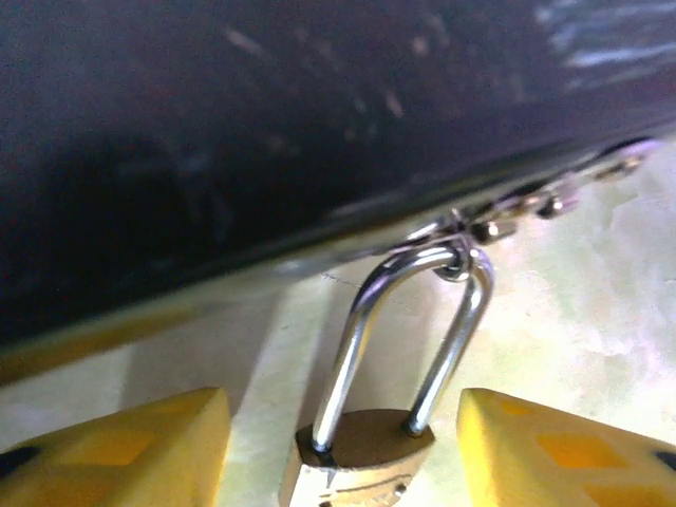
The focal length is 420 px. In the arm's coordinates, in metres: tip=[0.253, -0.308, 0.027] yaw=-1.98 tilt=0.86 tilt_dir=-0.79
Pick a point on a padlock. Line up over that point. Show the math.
Padlock: at (362, 459)
Where the gripper would land: (323, 380)
Error right in the picture ≈ 0.000 m
Error up in the picture ≈ -0.014 m
Picture right, in the arm's axes = (cos(yaw), sin(yaw)) = (cos(-1.98), sin(-1.98)) = (-0.398, -0.917)
Picture up, in the arm's axes = (-sin(yaw), cos(yaw)) = (0.917, -0.398)
Move = error right × picture right + error up × picture up = 0.000 × (-0.398, -0.917) + (-0.014) × (0.917, -0.398) = (-0.013, 0.006) m
New position = tip + move = (0.253, -0.308) + (-0.013, 0.006) = (0.240, -0.302) m
Distance to move = √((-0.013)² + 0.006²) = 0.014 m
Already lined up (within 0.02 m)? 0.014 < 0.02, so yes
